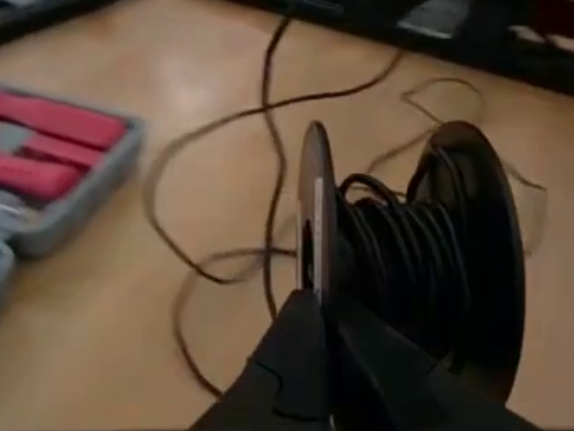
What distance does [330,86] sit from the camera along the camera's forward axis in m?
0.471

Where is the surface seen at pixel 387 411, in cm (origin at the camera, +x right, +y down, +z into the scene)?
(1.2, 2.4, 6.6)

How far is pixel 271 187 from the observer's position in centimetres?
34.6

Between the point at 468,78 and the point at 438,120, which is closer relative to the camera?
the point at 438,120

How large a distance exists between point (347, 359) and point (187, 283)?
0.199m

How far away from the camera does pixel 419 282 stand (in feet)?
0.414

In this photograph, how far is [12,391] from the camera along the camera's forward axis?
21.4 centimetres

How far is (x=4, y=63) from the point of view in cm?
43.0

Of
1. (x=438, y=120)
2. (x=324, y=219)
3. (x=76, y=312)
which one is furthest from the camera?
(x=438, y=120)

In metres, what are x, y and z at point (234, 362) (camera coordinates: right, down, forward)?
(-0.023, 0.065, 0.239)

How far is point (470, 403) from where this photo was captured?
64mm

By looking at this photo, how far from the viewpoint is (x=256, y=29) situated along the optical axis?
556 mm

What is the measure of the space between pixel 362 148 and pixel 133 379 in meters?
0.239

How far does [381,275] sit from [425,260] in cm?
1.2

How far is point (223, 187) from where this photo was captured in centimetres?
33.9

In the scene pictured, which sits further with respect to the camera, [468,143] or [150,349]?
[150,349]

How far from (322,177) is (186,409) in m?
0.139

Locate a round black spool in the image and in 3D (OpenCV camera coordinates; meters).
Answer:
(419, 256), at (0.031, 0.010, 0.128)
